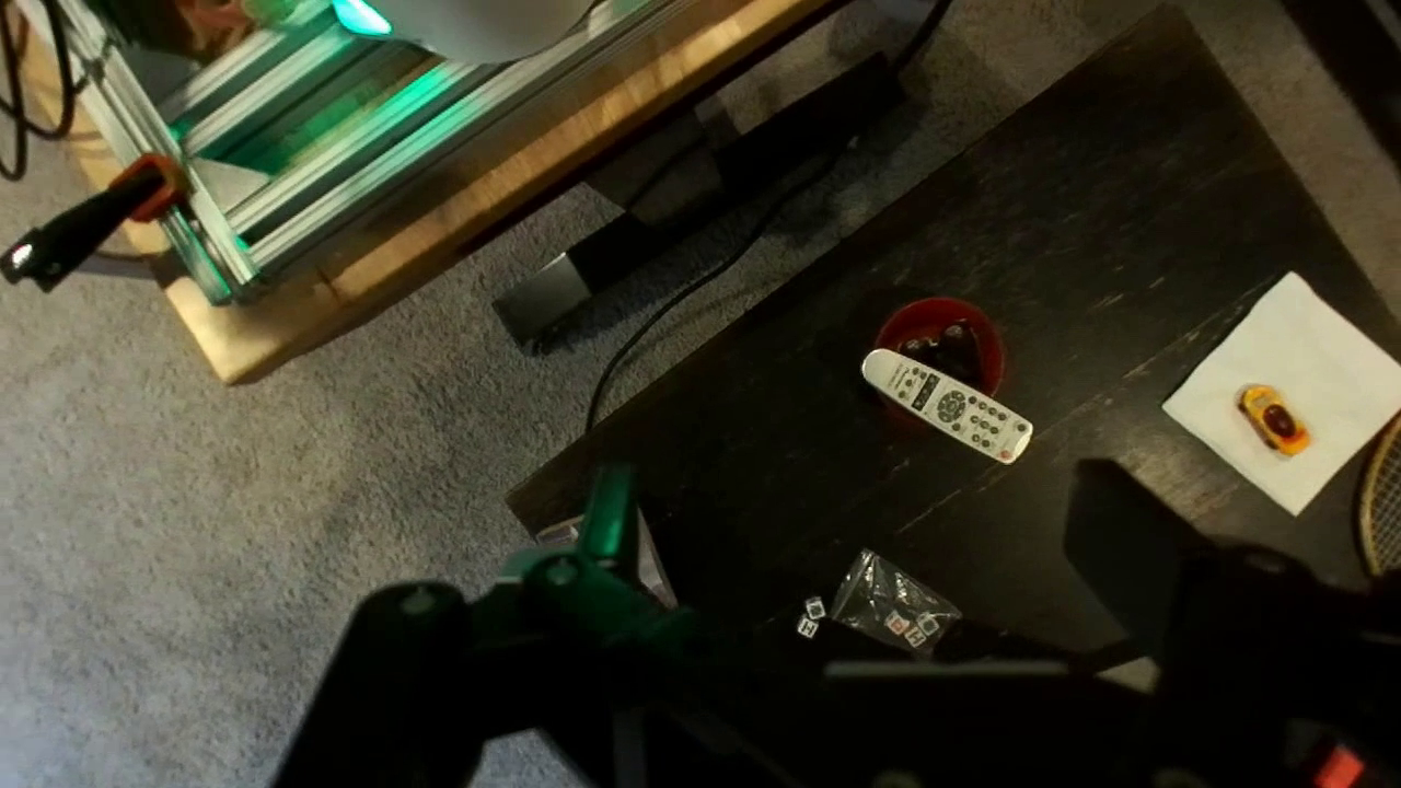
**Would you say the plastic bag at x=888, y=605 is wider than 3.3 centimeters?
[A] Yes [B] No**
[A]

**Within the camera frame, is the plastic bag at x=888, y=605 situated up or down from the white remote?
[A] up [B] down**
[B]

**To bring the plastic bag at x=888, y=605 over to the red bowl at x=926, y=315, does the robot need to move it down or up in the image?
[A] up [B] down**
[A]

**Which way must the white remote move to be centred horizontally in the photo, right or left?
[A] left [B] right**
[A]

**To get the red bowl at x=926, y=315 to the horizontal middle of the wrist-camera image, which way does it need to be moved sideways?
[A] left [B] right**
[A]

